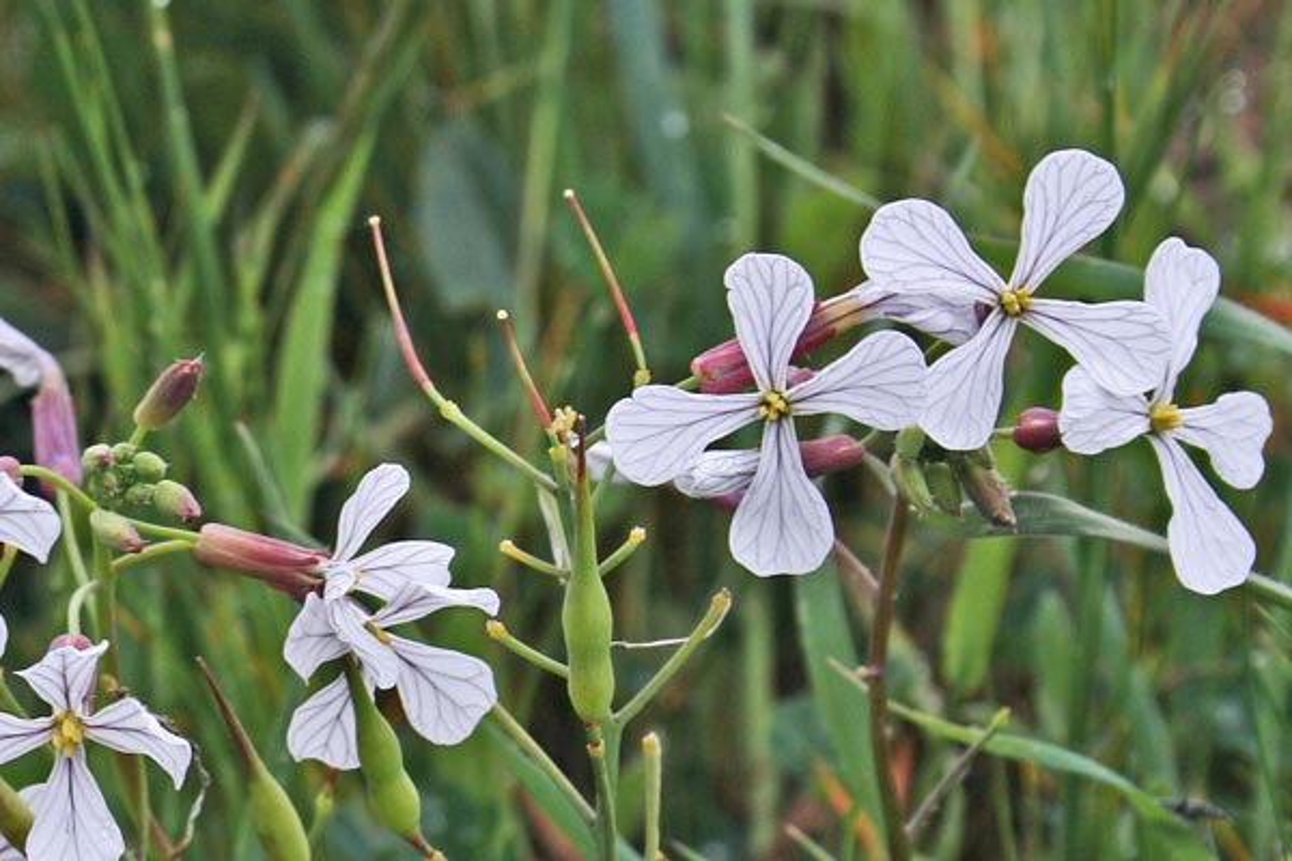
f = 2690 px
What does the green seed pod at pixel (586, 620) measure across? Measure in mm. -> 5mm
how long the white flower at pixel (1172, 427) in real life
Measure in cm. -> 3.2cm
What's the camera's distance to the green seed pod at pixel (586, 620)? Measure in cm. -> 23.9cm
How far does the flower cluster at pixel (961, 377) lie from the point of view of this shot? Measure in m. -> 0.237m
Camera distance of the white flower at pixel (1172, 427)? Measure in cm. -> 25.1cm
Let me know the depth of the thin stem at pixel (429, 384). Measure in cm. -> 24.1cm
